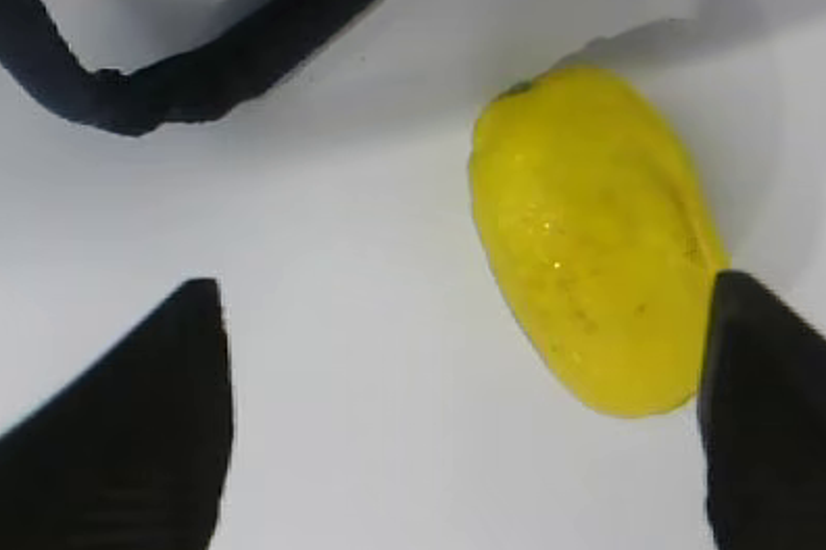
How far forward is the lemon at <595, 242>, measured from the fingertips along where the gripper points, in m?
0.064

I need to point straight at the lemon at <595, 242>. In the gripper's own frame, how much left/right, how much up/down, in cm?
right: 2.6 / down: 2.4

